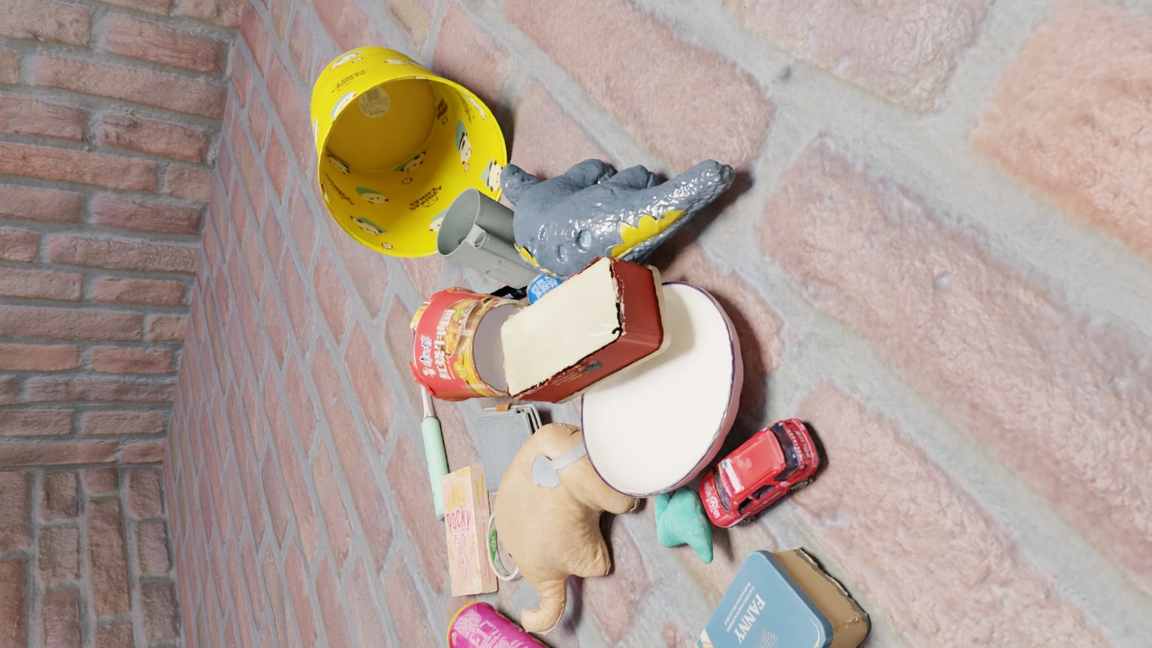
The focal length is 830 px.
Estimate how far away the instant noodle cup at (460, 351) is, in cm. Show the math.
Edges: (419, 307), (523, 307)
Actual span across the view ≈ 12.0 cm
Span in pixels = 523 - 419 = 104 px
Distance from the camera = focal length × actual span / span in pixels = 830 × 12.0 / 104 = 95.8 cm
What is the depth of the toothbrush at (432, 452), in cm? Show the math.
Edges: (420, 385), (442, 519)
Actual span across the view ≈ 19.1 cm
Span in pixels = √((442 - 420)² + (519 - 385)²) = 136 px
Distance from the camera = focal length × actual span / span in pixels = 830 × 19.1 / 136 = 116.6 cm
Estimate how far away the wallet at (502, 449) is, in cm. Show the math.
Edges: (536, 408), (485, 482)
Actual span across the view ≈ 10.6 cm
Span in pixels = √((536 - 485)² + (482 - 408)²) = 90 px
Distance from the camera = focal length × actual span / span in pixels = 830 × 10.6 / 90 = 97.8 cm
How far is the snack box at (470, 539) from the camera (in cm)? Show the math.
Edges: (461, 468), (475, 594)
Actual span across the view ≈ 16.3 cm
Span in pixels = √((475 - 461)² + (594 - 468)²) = 127 px
Distance from the camera = focal length × actual span / span in pixels = 830 × 16.3 / 127 = 106.5 cm
